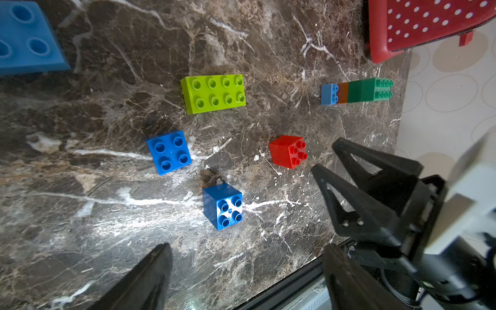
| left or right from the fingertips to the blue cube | Left |
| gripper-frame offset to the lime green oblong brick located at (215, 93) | Left: 3.1 centimetres, up: 6.1 centimetres, forward: 12.1 centimetres |
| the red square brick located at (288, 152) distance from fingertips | 16.0 centimetres |
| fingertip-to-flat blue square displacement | Left: 7.0 centimetres, up: 1.8 centimetres, forward: 8.0 centimetres |
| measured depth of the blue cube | 17.5 centimetres |
